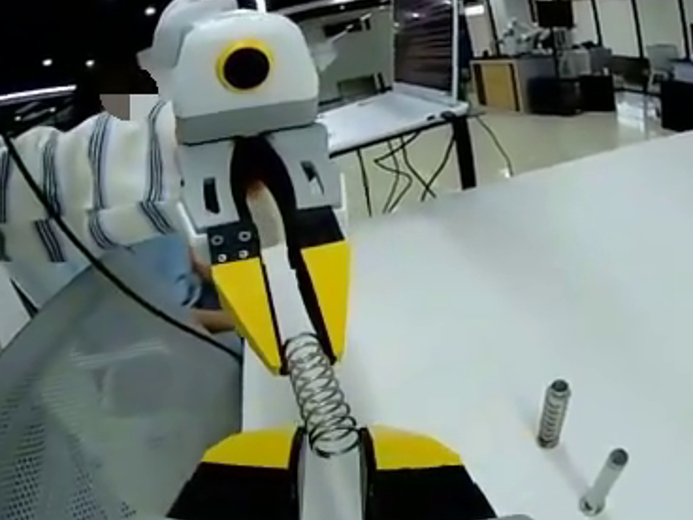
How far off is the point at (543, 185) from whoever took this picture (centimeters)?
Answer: 61.4 cm
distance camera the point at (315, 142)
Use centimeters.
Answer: 20.9 cm
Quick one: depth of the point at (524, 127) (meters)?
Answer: 3.836 m
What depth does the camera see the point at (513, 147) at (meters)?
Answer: 3.289 m
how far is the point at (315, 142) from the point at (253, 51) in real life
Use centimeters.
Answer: 6.1 cm
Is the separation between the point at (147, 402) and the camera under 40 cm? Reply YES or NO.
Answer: YES
